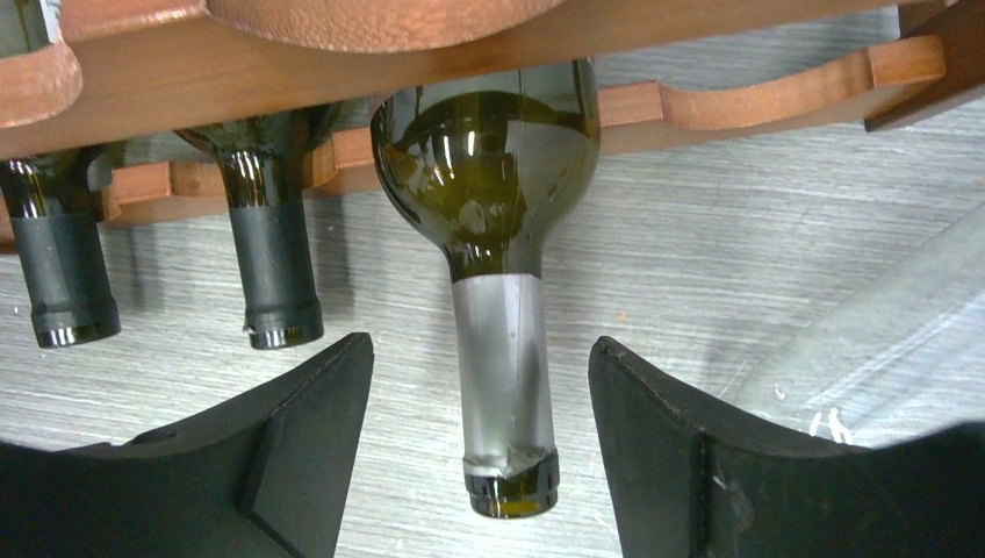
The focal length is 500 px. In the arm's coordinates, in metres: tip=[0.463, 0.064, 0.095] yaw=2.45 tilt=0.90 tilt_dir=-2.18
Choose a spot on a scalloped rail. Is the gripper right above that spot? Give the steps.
Scalloped rail: pixel (658, 116)
Spot straight below the gripper: (476, 346)
Offset right in the picture ≈ 0.061 m
Offset up in the picture ≈ 0.079 m
Picture right, in the arm's axes = (cos(yaw), sin(yaw)) = (cos(2.45), sin(2.45)) = (-0.770, 0.638)
Picture up, in the arm's axes = (-sin(yaw), cos(yaw)) = (-0.638, -0.770)
Move = offset right * picture right + offset up * picture up = 0.061 * (-0.770, 0.638) + 0.079 * (-0.638, -0.770) = (-0.097, -0.022) m
Goal = tip + move = (0.463, 0.064) + (-0.097, -0.022) = (0.366, 0.042) m
Length of the move = sqrt((-0.097)^2 + (-0.022)^2) = 0.099 m
Lined up (within 0.02 m)? 0.099 >= 0.02, so no
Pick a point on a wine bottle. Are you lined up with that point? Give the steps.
Wine bottle: pixel (45, 180)
Spot straight below the gripper: (476, 346)
Offset right in the picture ≈ -0.179 m
Offset up in the picture ≈ 0.062 m
Picture right, in the arm's axes = (cos(yaw), sin(yaw)) = (cos(2.45), sin(2.45)) = (-0.770, 0.638)
Picture up, in the arm's axes = (-sin(yaw), cos(yaw)) = (-0.638, -0.770)
Move = offset right * picture right + offset up * picture up = -0.179 * (-0.770, 0.638) + 0.062 * (-0.638, -0.770) = (0.098, -0.162) m
Goal = tip + move = (0.463, 0.064) + (0.098, -0.162) = (0.561, -0.098) m
Length of the move = sqrt(0.098^2 + (-0.162)^2) = 0.189 m
Lined up (within 0.02 m)? 0.189 >= 0.02, so no
